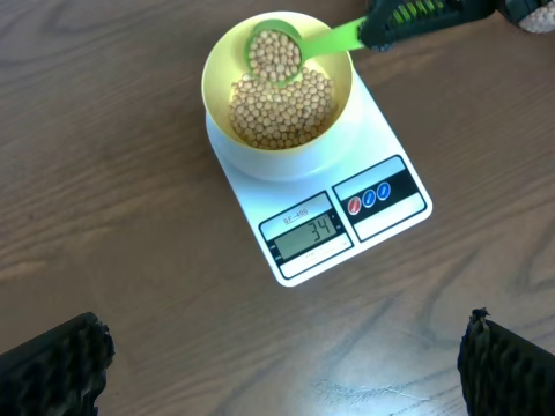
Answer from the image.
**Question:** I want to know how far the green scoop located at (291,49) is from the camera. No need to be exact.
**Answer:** 0.28 m

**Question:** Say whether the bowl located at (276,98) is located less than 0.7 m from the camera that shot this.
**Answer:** yep

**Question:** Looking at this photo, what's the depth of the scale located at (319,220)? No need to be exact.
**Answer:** 0.33 m

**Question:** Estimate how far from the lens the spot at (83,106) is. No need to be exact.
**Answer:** 0.40 m

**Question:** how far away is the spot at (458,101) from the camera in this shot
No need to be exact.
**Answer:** 0.35 m

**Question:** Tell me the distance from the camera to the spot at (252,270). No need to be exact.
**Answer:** 0.34 m

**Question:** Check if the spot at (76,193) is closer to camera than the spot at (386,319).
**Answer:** nope

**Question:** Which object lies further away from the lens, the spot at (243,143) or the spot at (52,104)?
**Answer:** the spot at (52,104)

